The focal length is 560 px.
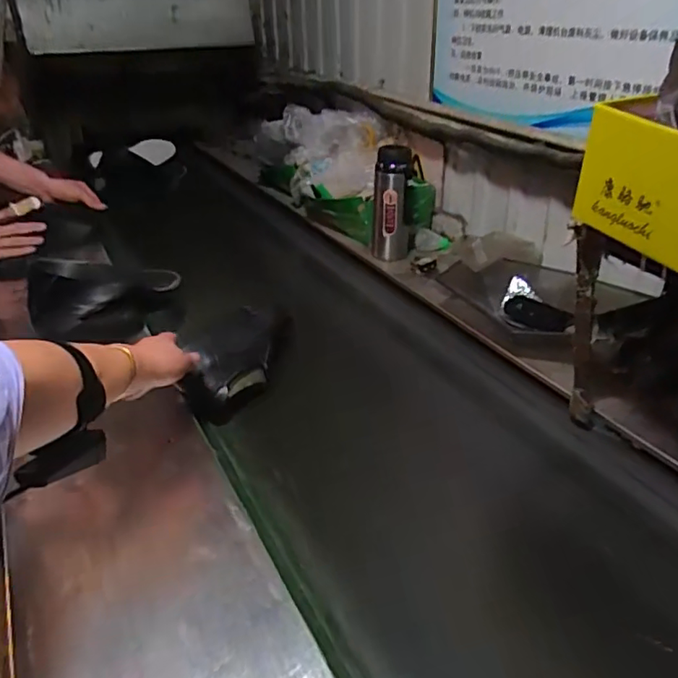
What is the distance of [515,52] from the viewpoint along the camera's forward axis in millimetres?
1006

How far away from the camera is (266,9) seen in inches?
65.35

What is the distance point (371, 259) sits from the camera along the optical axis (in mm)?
1204

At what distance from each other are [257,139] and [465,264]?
82.4cm

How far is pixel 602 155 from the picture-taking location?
0.56m

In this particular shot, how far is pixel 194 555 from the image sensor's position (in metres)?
0.55

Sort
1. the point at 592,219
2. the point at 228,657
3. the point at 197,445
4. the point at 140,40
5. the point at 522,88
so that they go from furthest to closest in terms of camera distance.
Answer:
the point at 140,40 > the point at 522,88 > the point at 197,445 > the point at 592,219 > the point at 228,657

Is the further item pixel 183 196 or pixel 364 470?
pixel 183 196

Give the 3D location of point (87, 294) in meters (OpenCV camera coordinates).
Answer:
(-0.411, -0.073, 0.910)

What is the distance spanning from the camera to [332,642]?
491 millimetres

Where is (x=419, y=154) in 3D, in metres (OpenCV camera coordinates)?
(0.190, -0.436, 1.315)

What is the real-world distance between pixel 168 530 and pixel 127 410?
22.3cm

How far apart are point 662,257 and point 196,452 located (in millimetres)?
547

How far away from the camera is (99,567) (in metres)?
0.54

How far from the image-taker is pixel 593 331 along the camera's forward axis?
2.280 feet

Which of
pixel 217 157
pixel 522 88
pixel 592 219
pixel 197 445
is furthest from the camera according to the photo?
pixel 217 157

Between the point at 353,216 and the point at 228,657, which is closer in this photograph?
the point at 228,657

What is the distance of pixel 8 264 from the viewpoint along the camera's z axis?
3.613 ft

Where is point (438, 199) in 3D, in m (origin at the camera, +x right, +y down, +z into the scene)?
(0.232, -0.326, 1.299)

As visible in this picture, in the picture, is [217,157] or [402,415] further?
[217,157]

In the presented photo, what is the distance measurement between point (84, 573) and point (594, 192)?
637mm

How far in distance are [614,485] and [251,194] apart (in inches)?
49.81

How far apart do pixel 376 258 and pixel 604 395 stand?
0.57m
